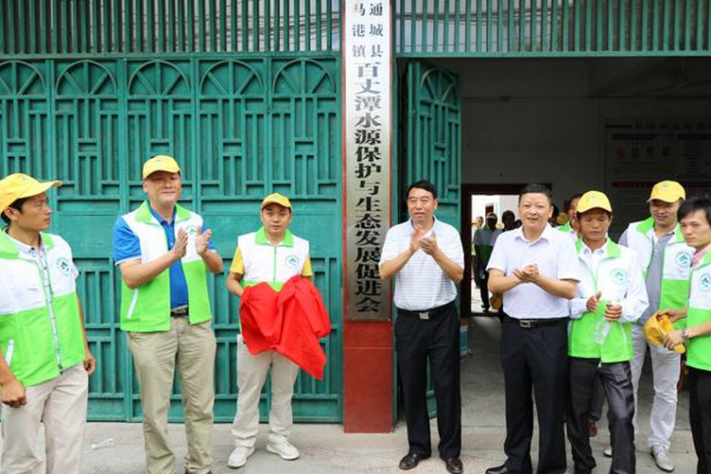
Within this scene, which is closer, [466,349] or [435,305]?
[435,305]

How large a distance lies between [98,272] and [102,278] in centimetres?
6

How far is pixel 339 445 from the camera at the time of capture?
433 cm

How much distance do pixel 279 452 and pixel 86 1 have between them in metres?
3.75

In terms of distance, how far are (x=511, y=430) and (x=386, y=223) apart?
65.1 inches

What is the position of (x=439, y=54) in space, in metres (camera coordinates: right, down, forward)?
(0.64, -1.40, 4.57)

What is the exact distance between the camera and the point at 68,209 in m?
4.71

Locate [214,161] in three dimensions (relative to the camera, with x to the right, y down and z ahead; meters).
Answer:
(-1.11, -0.59, 4.68)

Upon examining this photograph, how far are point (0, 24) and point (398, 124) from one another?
128 inches

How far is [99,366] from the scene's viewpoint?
4.75 metres

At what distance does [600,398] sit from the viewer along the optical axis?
14.9ft

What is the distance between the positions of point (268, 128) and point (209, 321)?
5.48 ft

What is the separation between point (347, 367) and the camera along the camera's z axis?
451 cm

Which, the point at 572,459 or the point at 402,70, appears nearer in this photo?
the point at 572,459

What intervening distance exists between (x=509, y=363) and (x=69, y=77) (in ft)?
12.9

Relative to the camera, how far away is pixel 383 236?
4414 mm

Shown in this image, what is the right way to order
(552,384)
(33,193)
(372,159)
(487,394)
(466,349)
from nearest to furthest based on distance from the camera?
(33,193)
(552,384)
(372,159)
(487,394)
(466,349)

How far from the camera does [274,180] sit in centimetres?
467

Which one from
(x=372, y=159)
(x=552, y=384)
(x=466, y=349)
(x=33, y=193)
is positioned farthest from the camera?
(x=466, y=349)

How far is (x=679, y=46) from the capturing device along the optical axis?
4.63 metres

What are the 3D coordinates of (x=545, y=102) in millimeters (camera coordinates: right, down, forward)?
(2729, -1932, 8584)

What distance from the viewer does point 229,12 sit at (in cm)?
470

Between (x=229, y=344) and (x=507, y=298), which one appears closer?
(x=507, y=298)
